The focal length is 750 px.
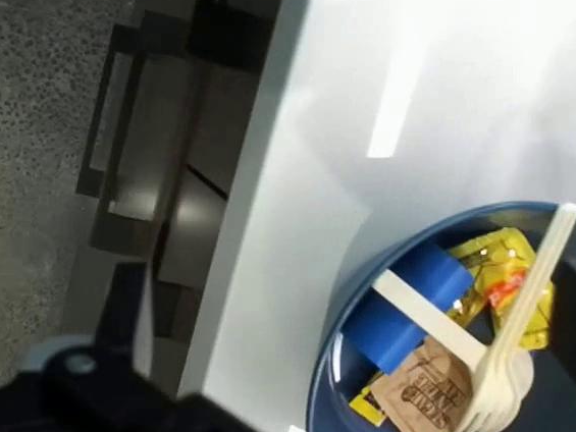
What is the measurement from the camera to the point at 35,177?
3.729ft

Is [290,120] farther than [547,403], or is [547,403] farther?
[547,403]

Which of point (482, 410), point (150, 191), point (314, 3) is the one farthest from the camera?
point (150, 191)

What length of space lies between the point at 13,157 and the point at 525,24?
921 mm

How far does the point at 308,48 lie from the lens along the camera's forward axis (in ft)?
1.112

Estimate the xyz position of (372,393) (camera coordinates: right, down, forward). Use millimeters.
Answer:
(39, 84, 361)

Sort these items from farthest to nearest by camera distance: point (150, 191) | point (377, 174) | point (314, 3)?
1. point (150, 191)
2. point (377, 174)
3. point (314, 3)

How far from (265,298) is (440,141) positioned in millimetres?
114

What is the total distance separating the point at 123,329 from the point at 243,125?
12.11 inches

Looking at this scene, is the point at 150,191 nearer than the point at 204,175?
No

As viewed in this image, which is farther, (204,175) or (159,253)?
(159,253)

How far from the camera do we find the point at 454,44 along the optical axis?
1.188ft

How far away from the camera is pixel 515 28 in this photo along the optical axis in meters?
0.371

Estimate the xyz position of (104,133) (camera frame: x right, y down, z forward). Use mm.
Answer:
(-225, -101, 896)

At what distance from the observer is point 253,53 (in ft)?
1.412

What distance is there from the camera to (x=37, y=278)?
3.853ft

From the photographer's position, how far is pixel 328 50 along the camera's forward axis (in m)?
0.342

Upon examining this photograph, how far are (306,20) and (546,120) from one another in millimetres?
137

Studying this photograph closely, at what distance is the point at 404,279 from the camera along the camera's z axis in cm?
35.3

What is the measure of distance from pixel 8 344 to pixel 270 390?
3.084ft

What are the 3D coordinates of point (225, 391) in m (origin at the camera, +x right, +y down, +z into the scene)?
(-0.031, 0.085, 0.361)

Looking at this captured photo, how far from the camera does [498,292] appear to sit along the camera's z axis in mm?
370

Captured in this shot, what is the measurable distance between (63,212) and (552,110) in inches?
36.14
